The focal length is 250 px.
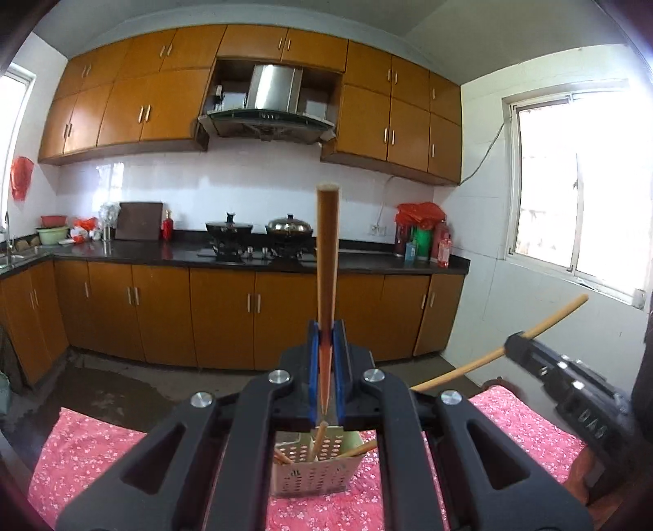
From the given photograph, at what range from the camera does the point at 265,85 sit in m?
1.320

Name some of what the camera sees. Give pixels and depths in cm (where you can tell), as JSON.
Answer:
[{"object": "pale perforated plastic holder", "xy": [314, 470], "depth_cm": 26.4}, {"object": "pink floral counter", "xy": [82, 449]}]

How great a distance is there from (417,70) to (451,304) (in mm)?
1947

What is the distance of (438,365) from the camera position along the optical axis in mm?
1788

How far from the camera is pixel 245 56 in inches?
46.74

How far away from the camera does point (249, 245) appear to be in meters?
1.600

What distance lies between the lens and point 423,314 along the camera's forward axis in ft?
5.657

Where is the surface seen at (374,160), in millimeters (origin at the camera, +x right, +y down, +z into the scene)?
(347, -749, 1645)

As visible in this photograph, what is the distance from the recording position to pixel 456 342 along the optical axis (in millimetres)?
1806

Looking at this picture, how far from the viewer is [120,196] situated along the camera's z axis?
147.1cm

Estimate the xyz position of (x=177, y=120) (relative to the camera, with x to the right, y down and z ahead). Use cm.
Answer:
(-92.9, -91.8, 118.1)

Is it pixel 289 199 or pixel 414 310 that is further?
pixel 289 199

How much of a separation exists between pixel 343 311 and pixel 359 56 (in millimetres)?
1847

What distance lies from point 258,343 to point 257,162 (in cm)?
129.4

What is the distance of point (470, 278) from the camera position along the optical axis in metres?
1.724

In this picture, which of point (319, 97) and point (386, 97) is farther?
point (319, 97)

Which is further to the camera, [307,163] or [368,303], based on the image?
[307,163]

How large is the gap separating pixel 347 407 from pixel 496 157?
6.716 feet
